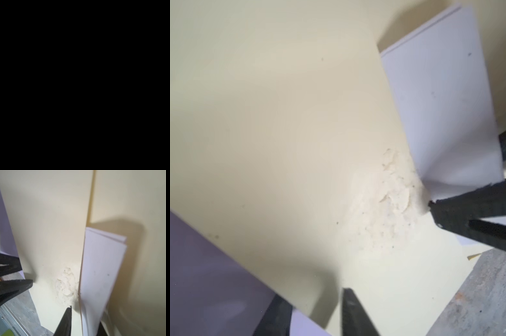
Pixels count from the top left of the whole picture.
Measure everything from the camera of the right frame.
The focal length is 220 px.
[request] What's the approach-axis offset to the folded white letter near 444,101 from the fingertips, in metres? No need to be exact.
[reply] 0.04 m.
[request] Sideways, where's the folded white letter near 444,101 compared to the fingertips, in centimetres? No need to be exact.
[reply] Right 6 cm.
